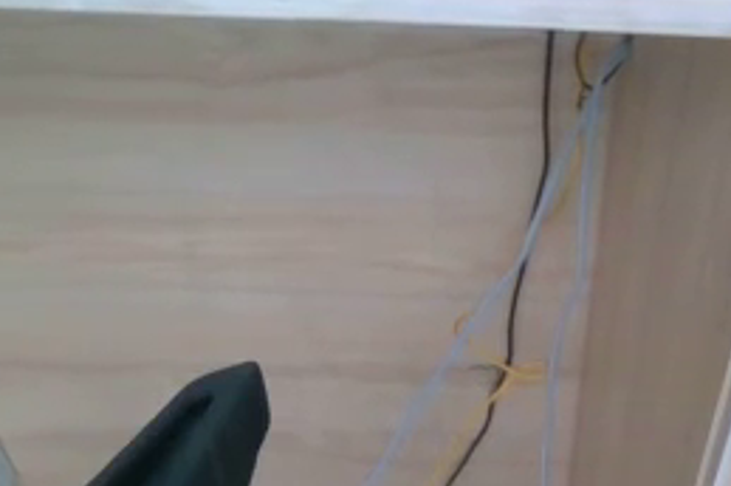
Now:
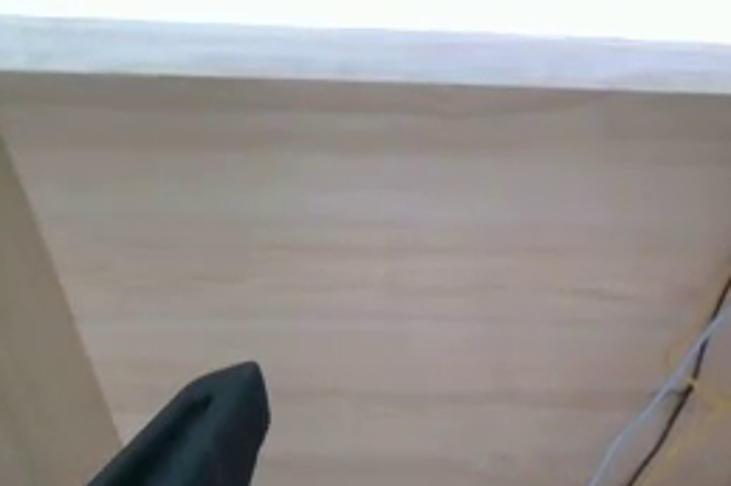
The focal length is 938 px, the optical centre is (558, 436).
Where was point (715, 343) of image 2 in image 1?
[522, 315]
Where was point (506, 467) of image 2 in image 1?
[340, 442]
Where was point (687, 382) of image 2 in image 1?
[503, 357]
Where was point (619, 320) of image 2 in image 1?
[422, 293]
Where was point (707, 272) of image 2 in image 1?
[500, 244]
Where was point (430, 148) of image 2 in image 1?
[197, 117]
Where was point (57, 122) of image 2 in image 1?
out of view
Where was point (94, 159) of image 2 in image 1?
out of view
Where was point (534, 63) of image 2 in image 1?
out of view
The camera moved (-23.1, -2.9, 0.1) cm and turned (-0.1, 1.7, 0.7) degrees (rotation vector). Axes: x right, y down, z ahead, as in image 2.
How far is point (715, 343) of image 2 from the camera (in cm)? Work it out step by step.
In image 1: (522, 315)
Lens distortion: small
With the camera's turn undone = (522, 315) rotated by (0.1, -1.7, -0.7) degrees = (493, 314)
Shift in x = 493 − 715 = -222 px
Pixels from centre = 493 − 558 = -65 px
Depth = (focal length × move right − pixels from centre × move ahead) ÷ shift = (938 × (-23.1) − (-65) × 0.1) ÷ (-222) = (-21667.8 − (-6.5)) ÷ (-222) = -21661.3 ÷ (-222) = 97.6 cm
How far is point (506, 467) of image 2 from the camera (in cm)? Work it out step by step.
In image 1: (340, 442)
Lens distortion: small
With the camera's turn undone = (340, 442) rotated by (0.1, -1.7, -0.7) degrees = (311, 443)
Shift in x = 311 − 506 = -195 px
Pixels from centre = 311 − 558 = -247 px
Depth = (focal length × move right − pixels from centre × move ahead) ÷ shift = (938 × (-23.1) − (-247) × 0.1) ÷ (-195) = (-21667.8 − (-24.7)) ÷ (-195) = -21643.1 ÷ (-195) = 111.0 cm
